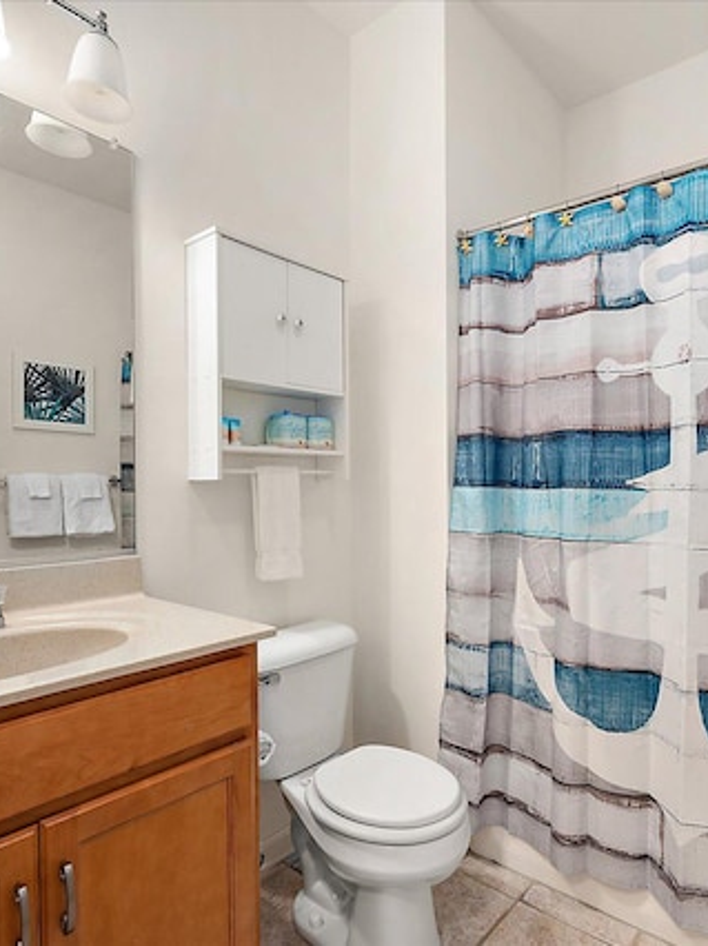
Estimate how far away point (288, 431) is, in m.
1.74
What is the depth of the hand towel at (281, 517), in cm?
169.0
